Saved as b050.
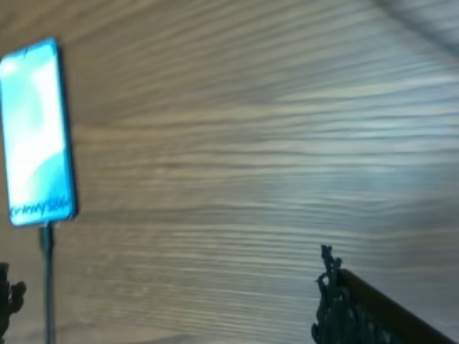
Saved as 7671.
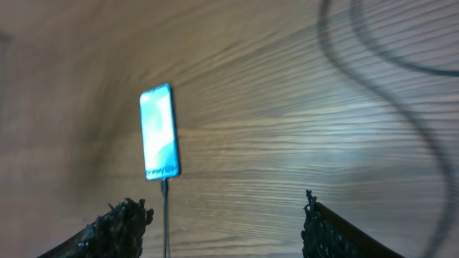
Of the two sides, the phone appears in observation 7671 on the left.
